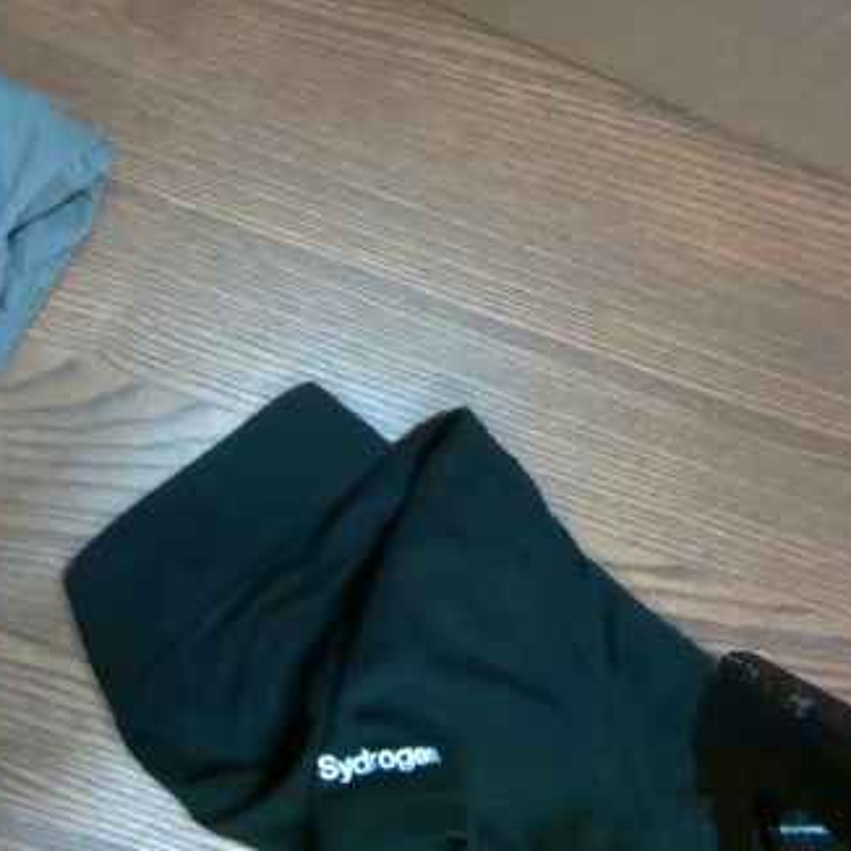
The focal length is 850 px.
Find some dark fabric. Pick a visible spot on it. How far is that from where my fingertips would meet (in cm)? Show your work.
Where the fingertips would meet: at (295, 683), depth ≈ 9.5 cm
Dark fabric: at (343, 601), depth ≈ 38.7 cm
Ahead = object depth - fingertip depth = 38.7 - 9.5 = 29.2 cm
Right of the fingertips ≈ 1.9 cm
Down from the fingertips ≈ 6.6 cm
Distance = √(ahead² + right² + down²) = √(29.2² + 1.9² + 6.6²) = 30.0 cm
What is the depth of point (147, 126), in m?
0.422
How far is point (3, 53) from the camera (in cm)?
41.3
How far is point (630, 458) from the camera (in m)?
0.446
